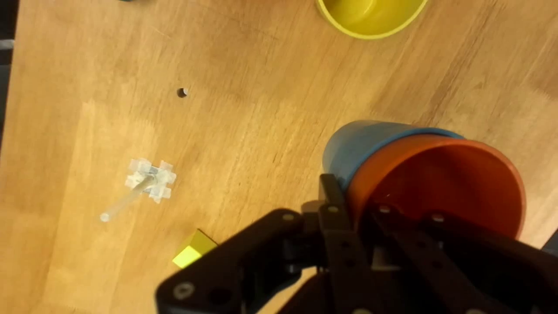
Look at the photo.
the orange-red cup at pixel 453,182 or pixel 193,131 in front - the orange-red cup at pixel 453,182
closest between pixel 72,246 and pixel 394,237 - pixel 394,237
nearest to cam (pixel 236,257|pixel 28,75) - pixel 236,257
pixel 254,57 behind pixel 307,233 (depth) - 176mm
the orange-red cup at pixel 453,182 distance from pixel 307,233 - 107mm
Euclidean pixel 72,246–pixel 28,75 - 189mm
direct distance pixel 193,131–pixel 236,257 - 242mm
